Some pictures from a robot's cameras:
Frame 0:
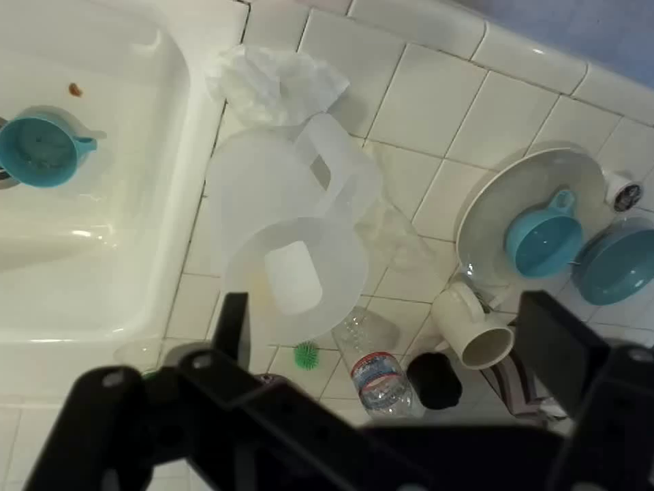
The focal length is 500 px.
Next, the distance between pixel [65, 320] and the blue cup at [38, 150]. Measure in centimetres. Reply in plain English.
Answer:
They're about 23.3 cm apart.
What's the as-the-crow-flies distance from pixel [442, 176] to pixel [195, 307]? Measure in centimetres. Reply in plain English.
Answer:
It comes to 36.6 cm.
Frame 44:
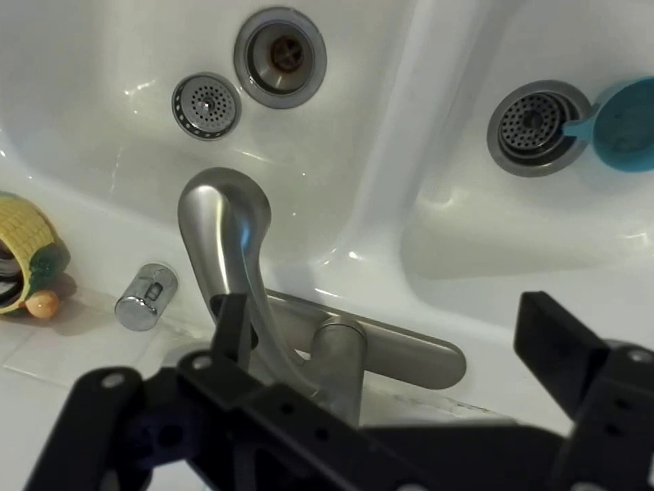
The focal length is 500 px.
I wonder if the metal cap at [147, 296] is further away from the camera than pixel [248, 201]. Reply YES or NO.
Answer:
YES.
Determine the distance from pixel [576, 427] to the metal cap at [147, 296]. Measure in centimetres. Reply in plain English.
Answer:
~43.1 cm
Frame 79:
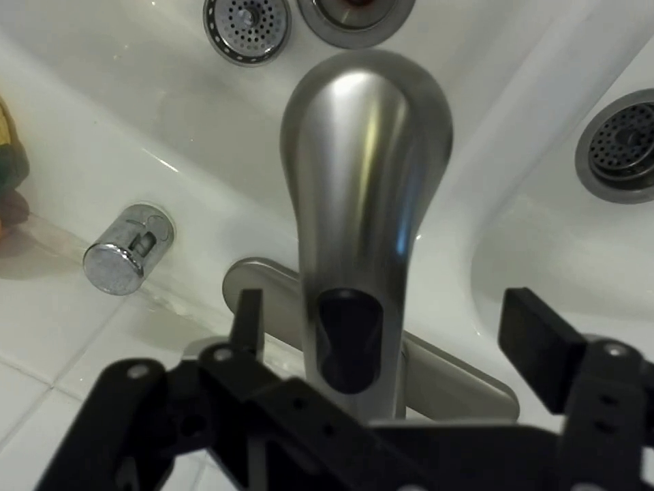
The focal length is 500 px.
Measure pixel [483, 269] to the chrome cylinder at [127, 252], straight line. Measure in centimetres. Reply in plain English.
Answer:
I get 32.3 cm.
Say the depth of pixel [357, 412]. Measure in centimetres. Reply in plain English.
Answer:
16.5 cm from the camera.
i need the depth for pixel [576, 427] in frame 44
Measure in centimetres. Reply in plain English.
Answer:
Roughly 9.0 cm.
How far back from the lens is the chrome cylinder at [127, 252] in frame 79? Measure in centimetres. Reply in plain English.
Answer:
31.8 cm.
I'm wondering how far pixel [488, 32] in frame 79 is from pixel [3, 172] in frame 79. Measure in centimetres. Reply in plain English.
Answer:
41.3 cm
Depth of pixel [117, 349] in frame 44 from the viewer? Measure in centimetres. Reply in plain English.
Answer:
Close to 50.5 cm.
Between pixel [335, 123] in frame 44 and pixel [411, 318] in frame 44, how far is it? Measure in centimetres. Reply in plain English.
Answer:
25.9 cm
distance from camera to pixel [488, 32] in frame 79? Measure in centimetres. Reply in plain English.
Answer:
Close to 45.8 cm.
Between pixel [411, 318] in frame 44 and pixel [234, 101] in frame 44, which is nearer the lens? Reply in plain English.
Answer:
Going with pixel [411, 318] in frame 44.
